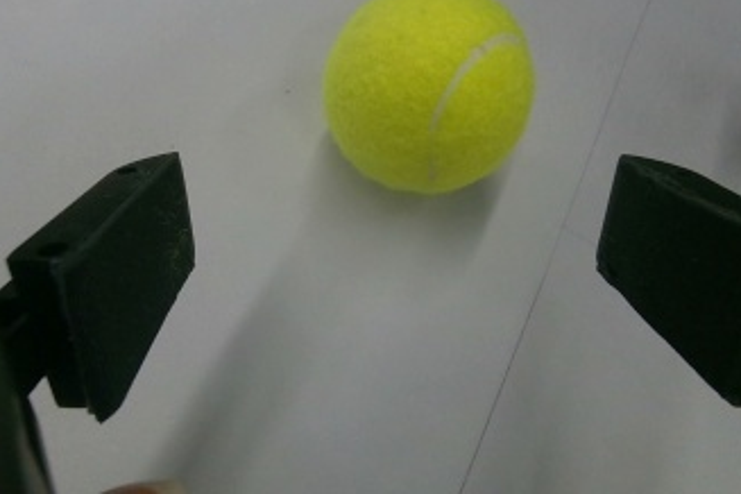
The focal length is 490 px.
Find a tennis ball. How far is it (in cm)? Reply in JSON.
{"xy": [429, 75], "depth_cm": 13.0}
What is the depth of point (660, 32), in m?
0.253
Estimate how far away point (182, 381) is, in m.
0.139
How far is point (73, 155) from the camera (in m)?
0.164
